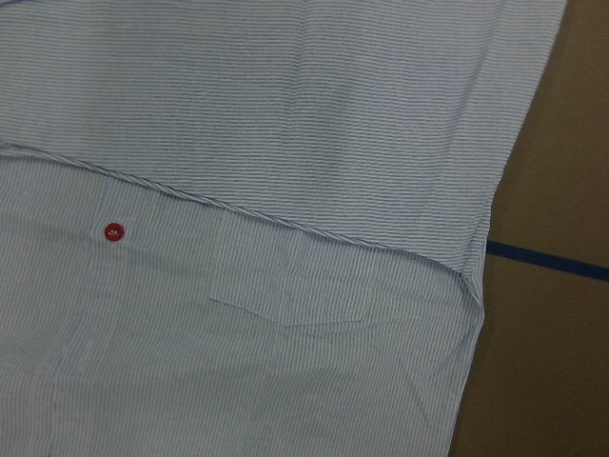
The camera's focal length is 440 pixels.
Prompt: Point (245, 40) is how far from the camera?
Response: ~30.7 centimetres.

Prompt: Give an estimate of the distance between point (500, 29) and point (432, 396).
Response: ~26.6 centimetres.

Prompt: What's the 3D distance point (312, 37) to point (404, 315)?
Response: ~20.7 centimetres.

Prompt: Estimate the camera's range to point (298, 320).
Response: ~30.7 centimetres.

Prompt: Please report the distance between the lens and point (500, 29).
Response: ~31.2 centimetres.

